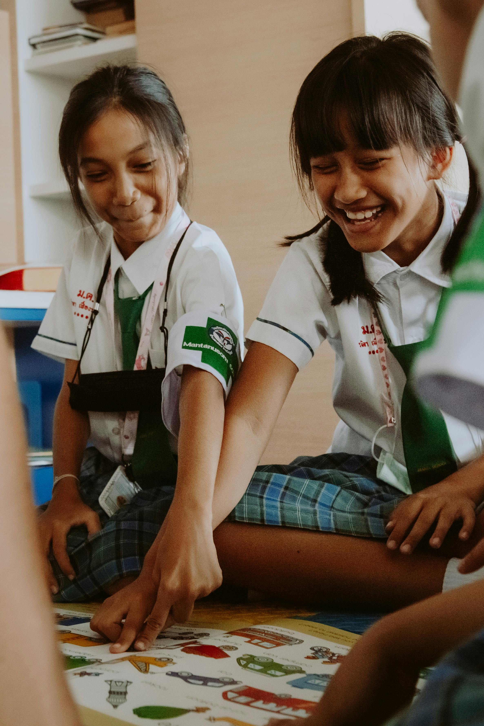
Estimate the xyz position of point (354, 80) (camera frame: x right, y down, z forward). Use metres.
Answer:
(0.13, -0.32, 0.87)

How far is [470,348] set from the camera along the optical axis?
208 millimetres

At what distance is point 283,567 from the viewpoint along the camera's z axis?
0.82m

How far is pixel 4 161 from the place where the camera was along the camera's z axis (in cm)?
206

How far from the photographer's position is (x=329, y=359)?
158cm

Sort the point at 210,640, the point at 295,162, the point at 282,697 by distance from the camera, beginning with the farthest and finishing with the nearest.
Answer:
1. the point at 295,162
2. the point at 210,640
3. the point at 282,697

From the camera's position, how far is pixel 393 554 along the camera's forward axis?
0.80 metres

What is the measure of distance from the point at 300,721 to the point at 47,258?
191cm

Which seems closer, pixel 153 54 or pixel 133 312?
pixel 133 312

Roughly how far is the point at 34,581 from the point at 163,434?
2.31 feet

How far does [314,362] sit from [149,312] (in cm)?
62

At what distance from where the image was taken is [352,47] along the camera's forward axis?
36.1 inches

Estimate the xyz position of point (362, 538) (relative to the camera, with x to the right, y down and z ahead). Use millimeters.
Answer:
(130, 189, 822)

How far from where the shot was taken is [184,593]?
677 mm

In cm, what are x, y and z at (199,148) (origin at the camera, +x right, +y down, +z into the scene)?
(-10, -50, 177)

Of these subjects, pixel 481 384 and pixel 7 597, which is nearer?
pixel 481 384

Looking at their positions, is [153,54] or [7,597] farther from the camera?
[153,54]

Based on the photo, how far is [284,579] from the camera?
828 millimetres

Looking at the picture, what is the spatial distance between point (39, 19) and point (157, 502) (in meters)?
1.70

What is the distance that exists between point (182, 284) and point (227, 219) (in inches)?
29.0

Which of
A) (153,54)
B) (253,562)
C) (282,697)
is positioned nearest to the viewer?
(282,697)

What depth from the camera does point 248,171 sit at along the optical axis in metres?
1.70

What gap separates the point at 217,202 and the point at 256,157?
0.45 ft
